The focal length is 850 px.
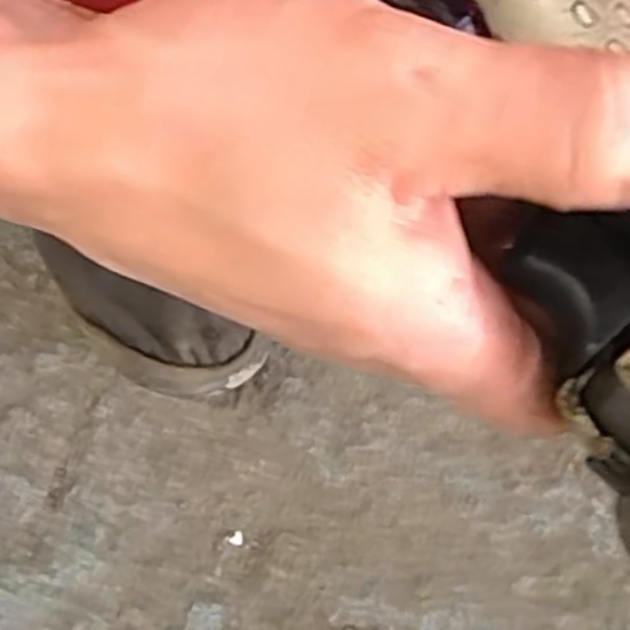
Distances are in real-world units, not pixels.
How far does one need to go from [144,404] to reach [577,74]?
1.083 ft

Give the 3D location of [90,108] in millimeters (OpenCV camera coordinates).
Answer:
(-40, -37, 152)

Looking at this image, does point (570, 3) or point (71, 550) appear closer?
point (570, 3)

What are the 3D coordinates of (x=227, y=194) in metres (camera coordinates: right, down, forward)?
(-0.015, -0.021, 0.150)

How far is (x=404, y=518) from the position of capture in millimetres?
420

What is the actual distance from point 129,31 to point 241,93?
2.5 cm

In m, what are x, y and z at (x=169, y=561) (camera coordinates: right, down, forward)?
(-0.071, 0.120, 0.404)

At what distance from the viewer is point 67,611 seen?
0.39 m

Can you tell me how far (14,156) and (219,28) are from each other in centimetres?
4.6

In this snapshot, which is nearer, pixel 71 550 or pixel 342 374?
pixel 71 550

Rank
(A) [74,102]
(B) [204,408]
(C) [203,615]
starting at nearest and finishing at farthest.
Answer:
(A) [74,102], (C) [203,615], (B) [204,408]

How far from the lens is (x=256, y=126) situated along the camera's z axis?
5.76 inches

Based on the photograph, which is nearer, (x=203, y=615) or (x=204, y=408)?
(x=203, y=615)

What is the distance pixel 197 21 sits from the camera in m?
0.15

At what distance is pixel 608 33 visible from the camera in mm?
176

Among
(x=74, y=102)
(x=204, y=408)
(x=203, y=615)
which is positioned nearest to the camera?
(x=74, y=102)

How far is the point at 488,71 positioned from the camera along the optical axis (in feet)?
0.47

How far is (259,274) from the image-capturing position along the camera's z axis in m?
0.15

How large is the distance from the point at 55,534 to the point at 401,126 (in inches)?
12.90

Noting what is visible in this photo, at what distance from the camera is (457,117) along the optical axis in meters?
0.14

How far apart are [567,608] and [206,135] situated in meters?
0.34

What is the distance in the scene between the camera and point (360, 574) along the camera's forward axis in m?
0.41

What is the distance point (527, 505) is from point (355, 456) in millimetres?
87
